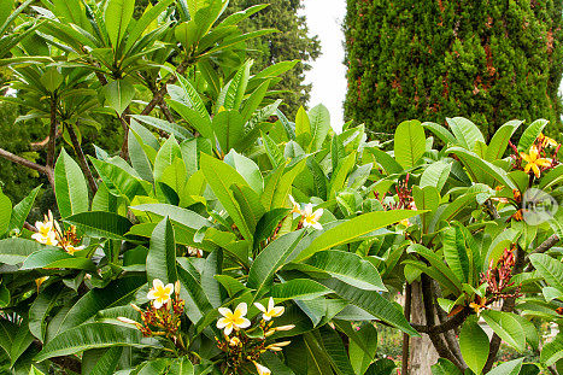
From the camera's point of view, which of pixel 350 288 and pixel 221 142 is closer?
pixel 350 288

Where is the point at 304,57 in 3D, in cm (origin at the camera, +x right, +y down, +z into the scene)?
(94, -523, 2635)

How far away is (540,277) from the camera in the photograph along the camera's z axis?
1459 millimetres

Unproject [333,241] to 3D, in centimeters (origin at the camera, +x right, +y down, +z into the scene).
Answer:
(9, 10, 116)

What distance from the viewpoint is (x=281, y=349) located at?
129 cm

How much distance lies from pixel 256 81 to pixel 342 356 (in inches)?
52.1

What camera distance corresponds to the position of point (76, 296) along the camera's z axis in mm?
1443

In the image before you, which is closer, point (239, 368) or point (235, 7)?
point (239, 368)

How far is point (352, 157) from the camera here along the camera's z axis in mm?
1554

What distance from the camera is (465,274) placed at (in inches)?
56.5

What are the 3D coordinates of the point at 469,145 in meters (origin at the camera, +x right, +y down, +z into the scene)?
(0.55, -0.12, 1.89)

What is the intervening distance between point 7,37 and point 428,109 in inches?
171

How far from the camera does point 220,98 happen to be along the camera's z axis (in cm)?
190

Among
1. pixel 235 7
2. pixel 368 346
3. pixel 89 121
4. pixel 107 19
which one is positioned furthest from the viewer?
pixel 235 7

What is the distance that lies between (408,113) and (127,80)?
13.2 ft

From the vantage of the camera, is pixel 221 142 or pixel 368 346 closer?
pixel 368 346

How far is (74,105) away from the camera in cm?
254

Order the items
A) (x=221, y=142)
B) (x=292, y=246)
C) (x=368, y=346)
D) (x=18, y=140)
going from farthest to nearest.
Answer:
(x=18, y=140), (x=221, y=142), (x=368, y=346), (x=292, y=246)

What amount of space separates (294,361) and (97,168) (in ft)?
1.99

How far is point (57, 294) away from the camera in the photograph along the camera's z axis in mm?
1430

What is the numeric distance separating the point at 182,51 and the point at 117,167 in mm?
1127

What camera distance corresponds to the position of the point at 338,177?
1.48 metres

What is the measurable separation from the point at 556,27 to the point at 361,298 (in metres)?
5.60
